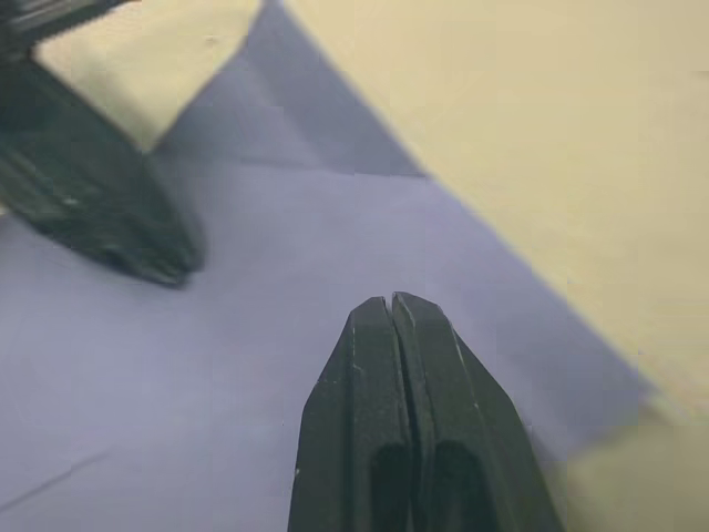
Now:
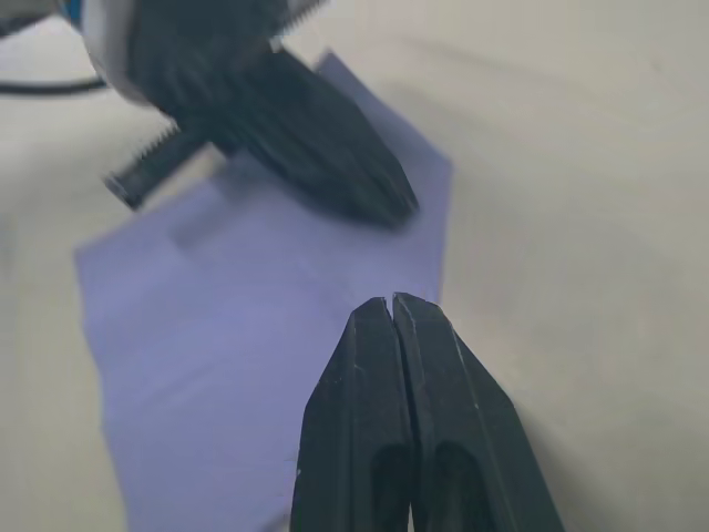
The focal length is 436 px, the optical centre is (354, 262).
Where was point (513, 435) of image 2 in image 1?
on the gripper
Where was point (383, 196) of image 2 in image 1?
moved
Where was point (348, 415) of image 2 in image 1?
on the gripper
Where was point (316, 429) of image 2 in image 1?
on the gripper
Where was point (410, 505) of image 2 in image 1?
on the gripper
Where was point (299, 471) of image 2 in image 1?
on the gripper
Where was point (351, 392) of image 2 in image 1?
on the gripper
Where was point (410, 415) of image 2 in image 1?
on the gripper
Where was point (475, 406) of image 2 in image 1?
on the gripper
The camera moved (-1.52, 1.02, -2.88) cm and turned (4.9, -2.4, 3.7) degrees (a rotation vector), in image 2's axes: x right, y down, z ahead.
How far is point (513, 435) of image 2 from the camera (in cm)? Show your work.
In image 1: it moves with the camera, so can't triangulate
Estimated depth ≈ 6.0 cm
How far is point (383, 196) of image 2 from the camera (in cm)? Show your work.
In image 1: it moved, so can't triangulate
Estimated depth ≈ 13.2 cm
